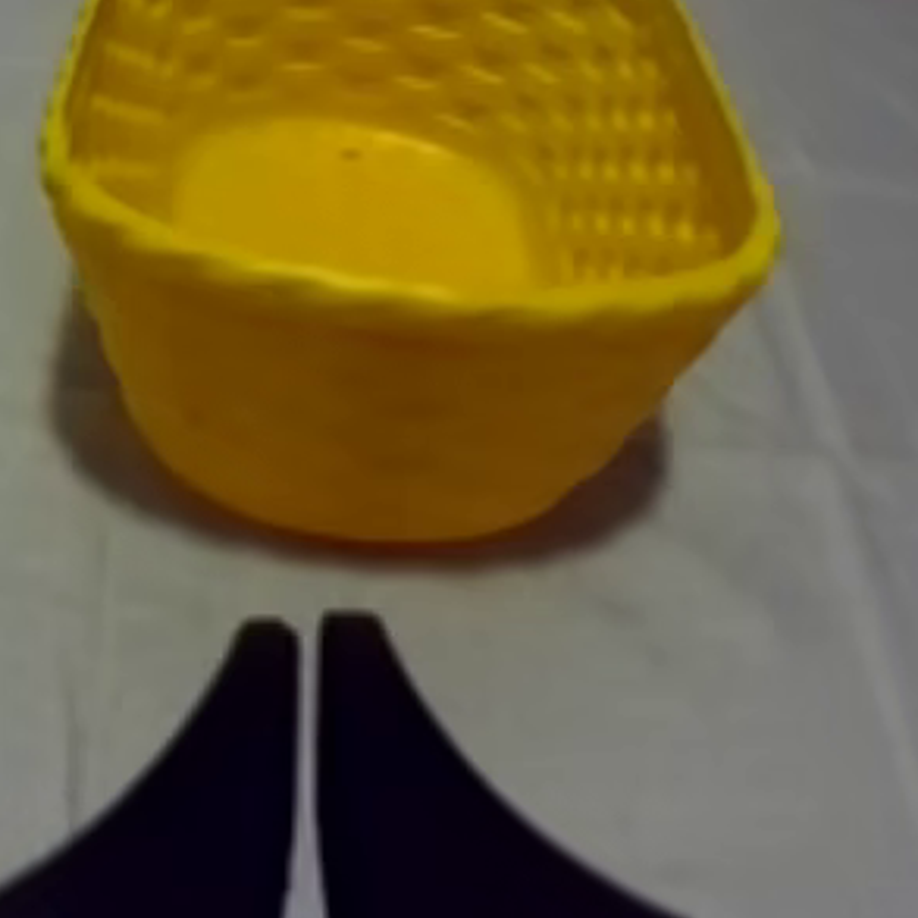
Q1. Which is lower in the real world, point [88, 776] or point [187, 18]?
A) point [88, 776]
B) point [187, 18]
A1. A) point [88, 776]

